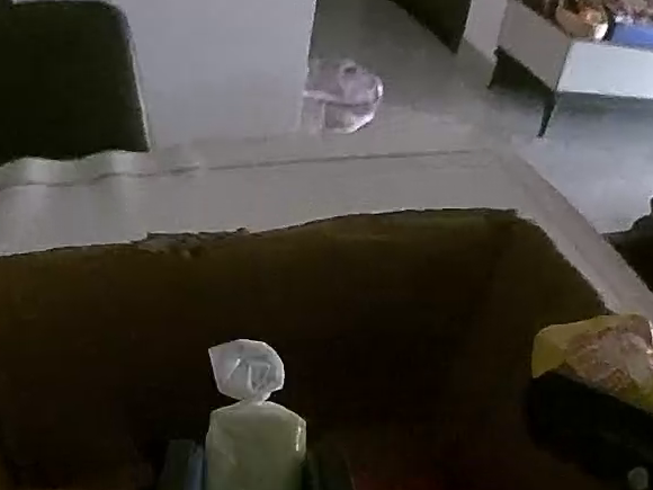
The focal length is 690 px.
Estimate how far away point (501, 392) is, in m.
0.30
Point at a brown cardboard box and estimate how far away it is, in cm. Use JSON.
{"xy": [403, 322], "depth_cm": 29.4}
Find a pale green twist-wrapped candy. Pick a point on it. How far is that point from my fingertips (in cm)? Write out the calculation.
Where the fingertips would meet: at (253, 469), depth ~ 13.1 cm
Pale green twist-wrapped candy: at (252, 439), depth ~ 11.9 cm
Ahead = object depth - fingertip depth = 11.9 - 13.1 = -1.2 cm
Right of the fingertips ~ 0.0 cm
Down from the fingertips ~ -0.8 cm
Straight-line distance = sqrt(ahead**2 + right**2 + down**2) = sqrt((-1.2)**2 + 0.0**2 + (-0.8)**2) = 1.4 cm
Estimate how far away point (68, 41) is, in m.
0.54
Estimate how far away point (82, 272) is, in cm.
22.9
